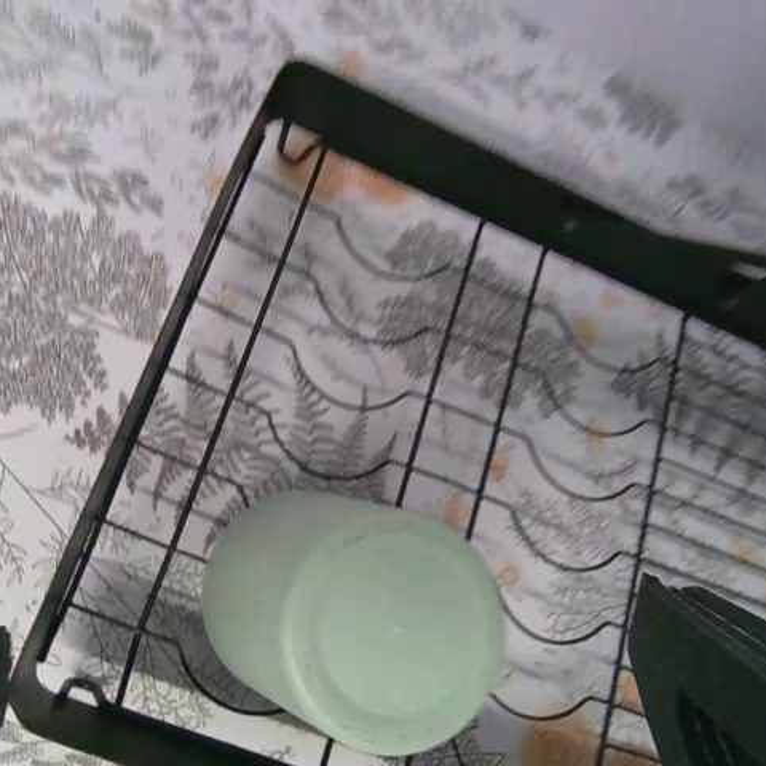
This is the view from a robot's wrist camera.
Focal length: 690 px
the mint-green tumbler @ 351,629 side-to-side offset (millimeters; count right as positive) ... 4
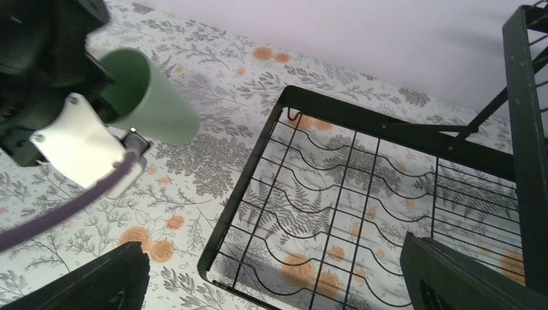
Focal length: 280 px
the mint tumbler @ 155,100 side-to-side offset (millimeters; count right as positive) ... -130
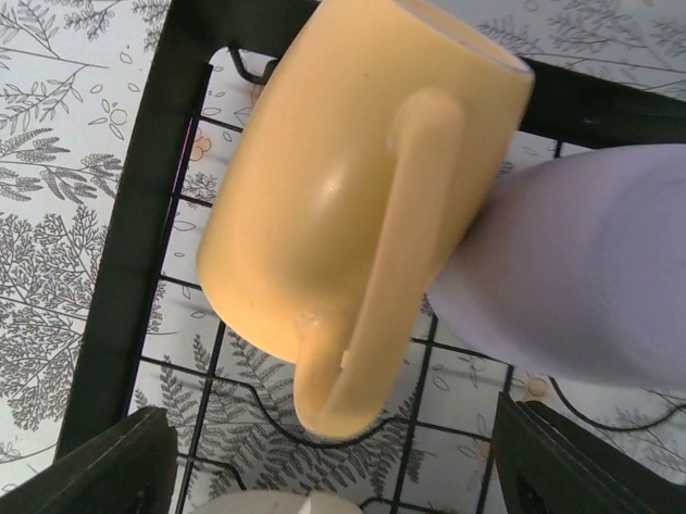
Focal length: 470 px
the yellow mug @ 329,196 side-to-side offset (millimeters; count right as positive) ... -5
